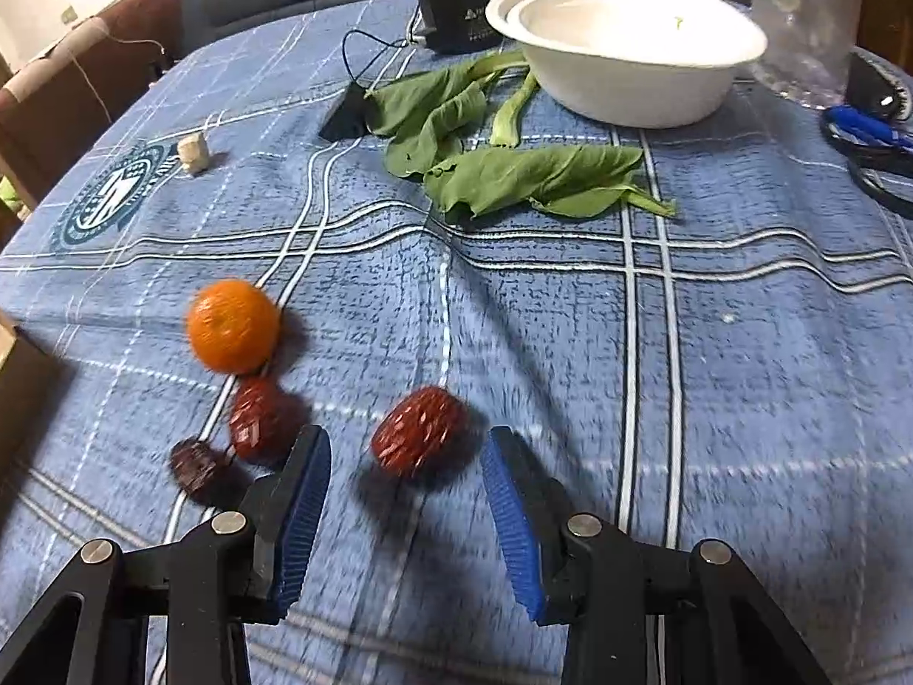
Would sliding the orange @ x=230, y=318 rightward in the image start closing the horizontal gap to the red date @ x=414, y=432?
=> Yes
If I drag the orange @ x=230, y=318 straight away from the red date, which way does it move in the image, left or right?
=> Left
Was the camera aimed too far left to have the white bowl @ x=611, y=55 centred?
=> Yes
